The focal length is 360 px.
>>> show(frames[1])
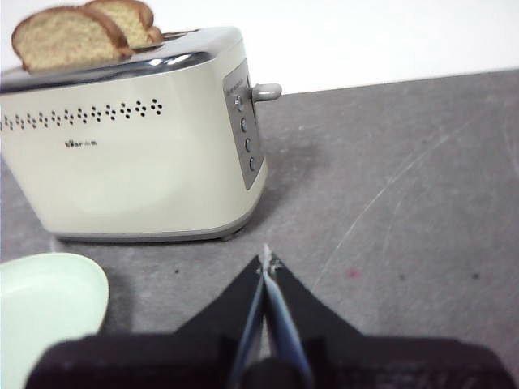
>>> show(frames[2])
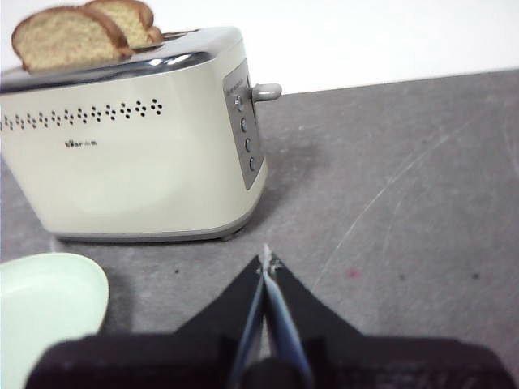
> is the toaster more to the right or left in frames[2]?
left
